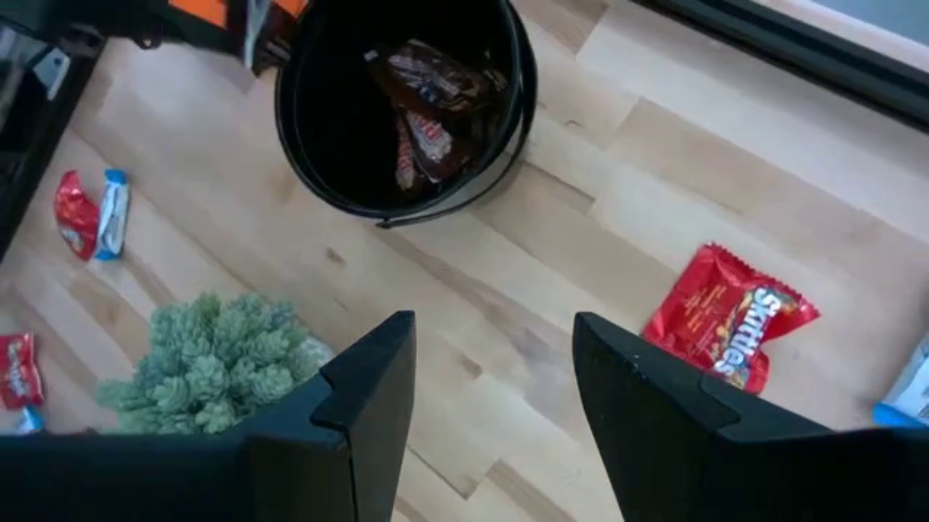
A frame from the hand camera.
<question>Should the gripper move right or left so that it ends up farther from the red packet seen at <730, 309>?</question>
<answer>left</answer>
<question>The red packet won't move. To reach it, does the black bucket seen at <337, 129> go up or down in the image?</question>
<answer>down</answer>
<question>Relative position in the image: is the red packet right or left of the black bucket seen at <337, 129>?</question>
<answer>right</answer>
